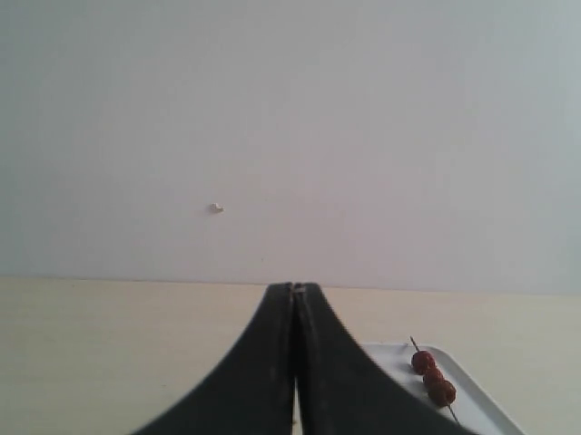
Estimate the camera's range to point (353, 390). 69 mm
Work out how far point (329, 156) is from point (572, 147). 461 mm
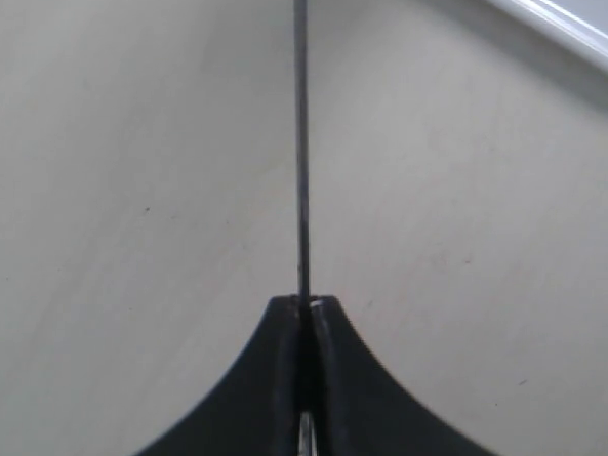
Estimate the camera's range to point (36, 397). 298 mm
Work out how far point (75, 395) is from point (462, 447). 283 mm
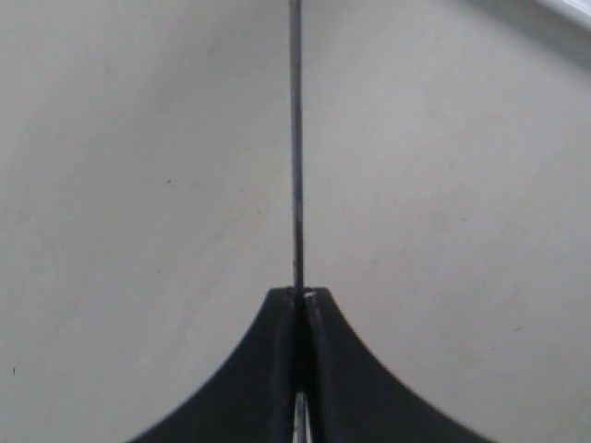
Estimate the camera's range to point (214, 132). 278 mm
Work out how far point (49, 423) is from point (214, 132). 223 mm
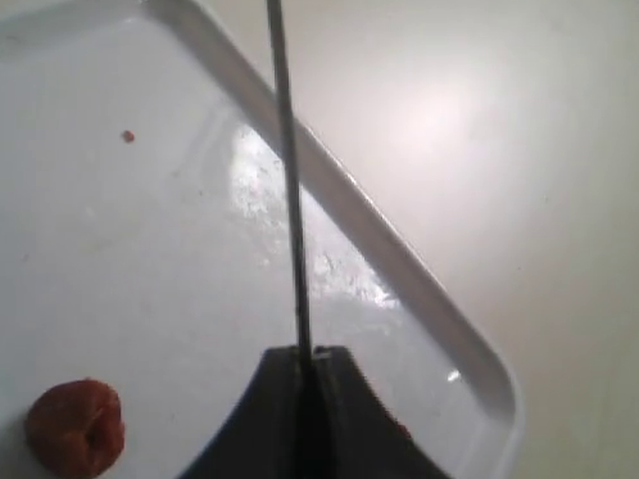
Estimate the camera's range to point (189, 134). 252 mm
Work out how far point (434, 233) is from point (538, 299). 73 mm
